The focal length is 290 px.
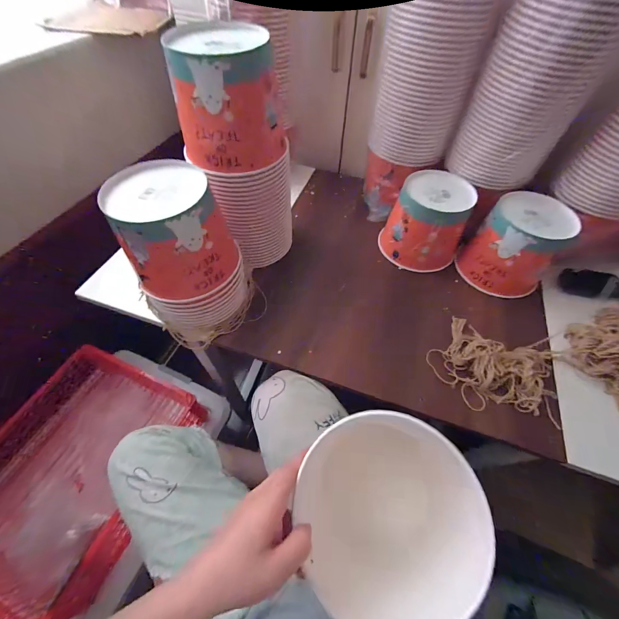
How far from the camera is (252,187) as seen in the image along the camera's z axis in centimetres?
45.8

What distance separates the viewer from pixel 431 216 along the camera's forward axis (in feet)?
1.78

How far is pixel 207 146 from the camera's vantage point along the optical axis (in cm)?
40.7

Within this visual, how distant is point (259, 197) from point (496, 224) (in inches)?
16.40

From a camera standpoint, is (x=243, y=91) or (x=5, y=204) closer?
(x=243, y=91)

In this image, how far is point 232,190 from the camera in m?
0.43

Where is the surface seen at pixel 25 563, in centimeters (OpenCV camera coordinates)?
(-60.3, 54.1, 60.8)

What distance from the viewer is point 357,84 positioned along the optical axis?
0.66 metres

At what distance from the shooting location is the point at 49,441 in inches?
27.41

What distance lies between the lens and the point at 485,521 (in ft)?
0.77

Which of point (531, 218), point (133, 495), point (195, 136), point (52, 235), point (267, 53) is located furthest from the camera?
point (52, 235)

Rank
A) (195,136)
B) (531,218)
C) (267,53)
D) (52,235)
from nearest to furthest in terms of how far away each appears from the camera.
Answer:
(267,53)
(195,136)
(531,218)
(52,235)

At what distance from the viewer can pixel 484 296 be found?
577 millimetres

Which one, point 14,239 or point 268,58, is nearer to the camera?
point 268,58

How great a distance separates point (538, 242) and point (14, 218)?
1.19 metres

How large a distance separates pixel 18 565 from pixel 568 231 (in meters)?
1.25

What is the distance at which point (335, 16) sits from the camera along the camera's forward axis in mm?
590

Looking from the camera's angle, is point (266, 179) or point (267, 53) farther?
point (266, 179)

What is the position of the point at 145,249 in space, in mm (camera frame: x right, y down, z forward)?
(-208, -77, 362)

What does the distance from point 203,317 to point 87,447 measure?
59.8 centimetres

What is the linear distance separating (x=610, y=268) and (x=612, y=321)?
0.389ft

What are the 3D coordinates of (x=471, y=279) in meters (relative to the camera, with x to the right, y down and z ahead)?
(0.333, -0.061, 0.587)

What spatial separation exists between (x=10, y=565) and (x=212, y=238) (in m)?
0.81
